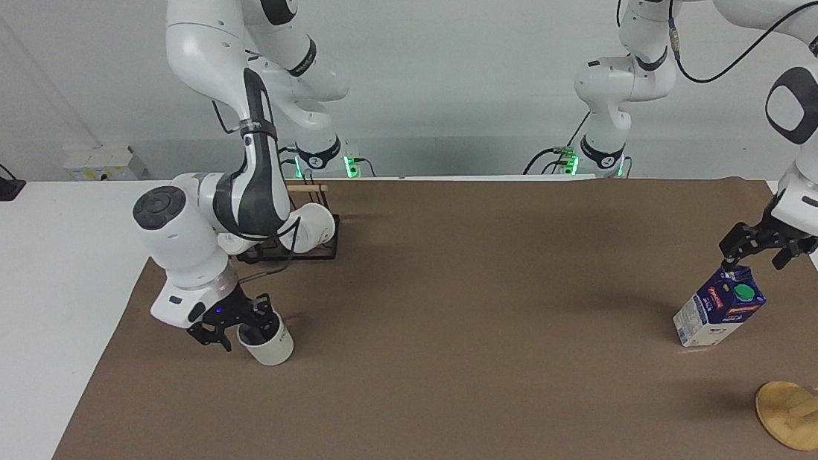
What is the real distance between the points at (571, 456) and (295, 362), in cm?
56.6
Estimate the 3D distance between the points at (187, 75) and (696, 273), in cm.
107.7
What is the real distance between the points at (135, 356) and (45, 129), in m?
1.44
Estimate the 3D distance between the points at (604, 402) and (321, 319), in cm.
61.0
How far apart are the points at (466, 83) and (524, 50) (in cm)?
23.6
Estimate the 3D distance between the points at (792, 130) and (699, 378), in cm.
51.4
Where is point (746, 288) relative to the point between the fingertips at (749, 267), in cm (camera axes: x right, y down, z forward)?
1.5, 3.7, 3.6
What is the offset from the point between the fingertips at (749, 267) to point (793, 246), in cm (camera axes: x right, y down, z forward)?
2.5, -3.3, -6.8
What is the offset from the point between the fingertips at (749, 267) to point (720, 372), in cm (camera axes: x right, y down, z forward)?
3.1, 21.4, 14.5
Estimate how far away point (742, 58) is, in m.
1.66
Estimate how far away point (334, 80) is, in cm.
109.1
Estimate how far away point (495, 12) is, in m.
1.50
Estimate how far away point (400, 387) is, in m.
0.90
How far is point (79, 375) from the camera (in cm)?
90.0
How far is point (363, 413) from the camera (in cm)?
87.1
